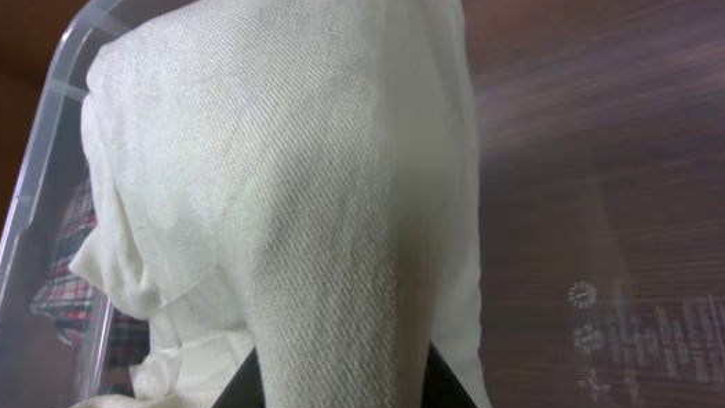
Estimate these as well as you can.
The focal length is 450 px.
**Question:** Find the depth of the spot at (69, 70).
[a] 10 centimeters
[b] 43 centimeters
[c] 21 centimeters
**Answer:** [c] 21 centimeters

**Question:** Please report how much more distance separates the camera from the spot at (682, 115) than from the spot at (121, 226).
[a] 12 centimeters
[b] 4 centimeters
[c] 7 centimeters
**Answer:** [b] 4 centimeters

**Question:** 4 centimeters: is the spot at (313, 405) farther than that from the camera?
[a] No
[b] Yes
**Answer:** [b] Yes

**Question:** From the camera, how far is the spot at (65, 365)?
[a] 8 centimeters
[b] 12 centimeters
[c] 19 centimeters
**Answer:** [c] 19 centimeters

